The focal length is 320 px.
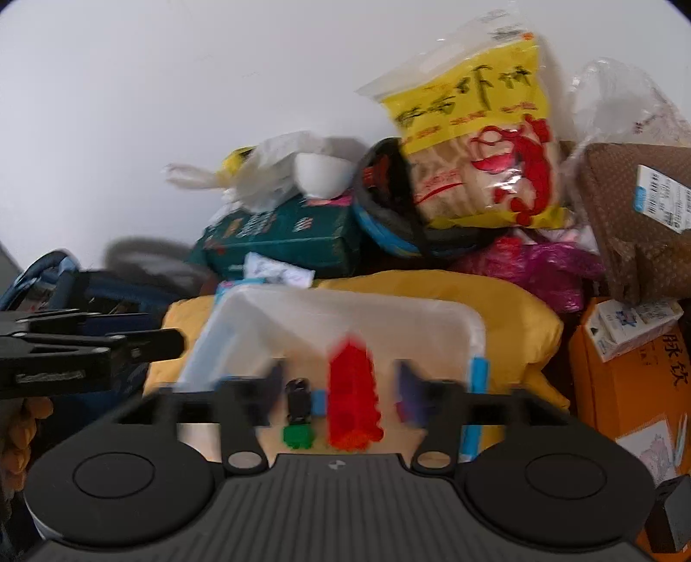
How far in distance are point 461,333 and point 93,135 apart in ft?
2.959

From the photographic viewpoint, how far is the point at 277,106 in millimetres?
490

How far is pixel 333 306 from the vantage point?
0.314m

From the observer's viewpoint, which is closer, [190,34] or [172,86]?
[190,34]

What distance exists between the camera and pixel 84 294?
56.5 cm

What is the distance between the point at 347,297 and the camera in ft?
0.983

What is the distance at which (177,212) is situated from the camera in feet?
2.460

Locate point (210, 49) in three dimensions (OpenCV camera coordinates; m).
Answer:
(-0.231, -0.418, 0.408)

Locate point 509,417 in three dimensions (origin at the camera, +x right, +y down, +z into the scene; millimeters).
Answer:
(43, 32, 70)

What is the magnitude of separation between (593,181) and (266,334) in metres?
0.418

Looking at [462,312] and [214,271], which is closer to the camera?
[462,312]

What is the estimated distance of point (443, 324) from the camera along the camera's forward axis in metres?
0.277

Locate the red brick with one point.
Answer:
(352, 397)

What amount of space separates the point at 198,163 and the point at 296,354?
0.489m

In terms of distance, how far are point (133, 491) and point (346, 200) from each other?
49.7 centimetres

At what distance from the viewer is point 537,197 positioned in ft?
1.001

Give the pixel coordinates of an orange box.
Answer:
(626, 381)

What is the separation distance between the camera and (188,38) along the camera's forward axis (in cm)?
38.7

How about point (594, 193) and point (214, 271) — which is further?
point (214, 271)
